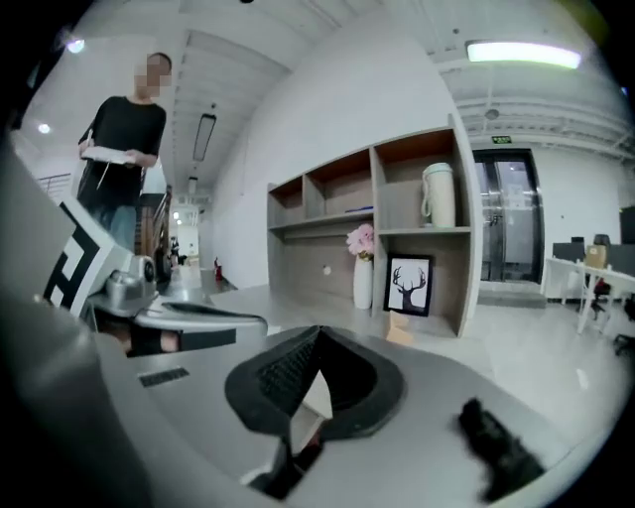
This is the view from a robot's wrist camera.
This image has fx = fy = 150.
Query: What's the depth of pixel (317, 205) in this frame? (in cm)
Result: Roughly 67 cm.
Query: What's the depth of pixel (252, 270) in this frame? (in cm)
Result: Roughly 146 cm.
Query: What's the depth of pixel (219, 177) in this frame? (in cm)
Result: Roughly 269 cm.
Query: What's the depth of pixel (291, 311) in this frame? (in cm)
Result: Roughly 52 cm.
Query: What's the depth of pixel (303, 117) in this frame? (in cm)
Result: Roughly 81 cm.
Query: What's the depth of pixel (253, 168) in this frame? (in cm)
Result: Roughly 137 cm.
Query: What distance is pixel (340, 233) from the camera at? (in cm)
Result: About 64 cm from the camera.
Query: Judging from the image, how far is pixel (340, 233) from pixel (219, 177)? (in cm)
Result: Somewhere around 347 cm.
